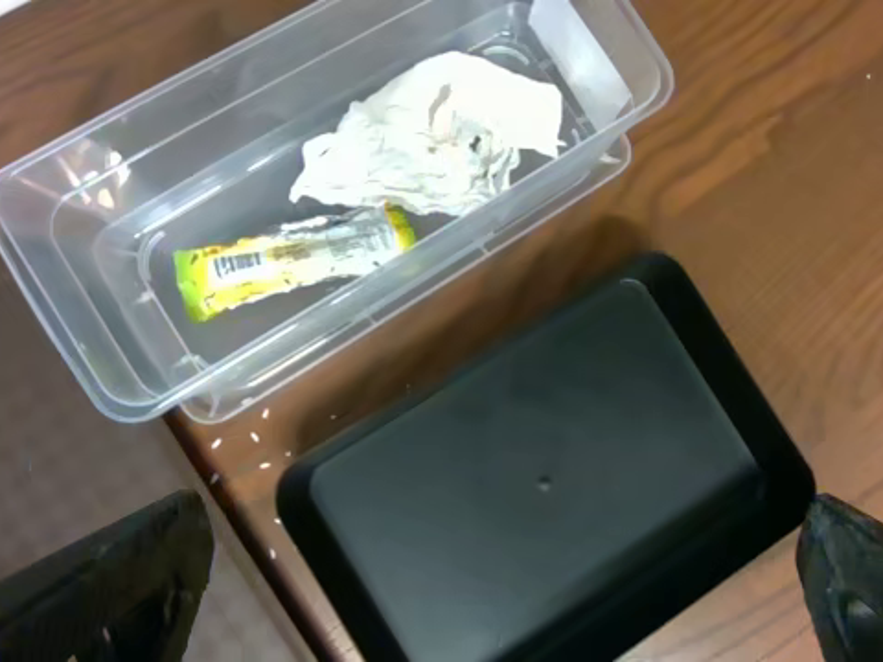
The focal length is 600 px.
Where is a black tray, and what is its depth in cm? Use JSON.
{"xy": [532, 508], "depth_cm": 37.0}
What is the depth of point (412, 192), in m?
0.371
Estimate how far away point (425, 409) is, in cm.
37.1
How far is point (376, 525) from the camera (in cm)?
36.0
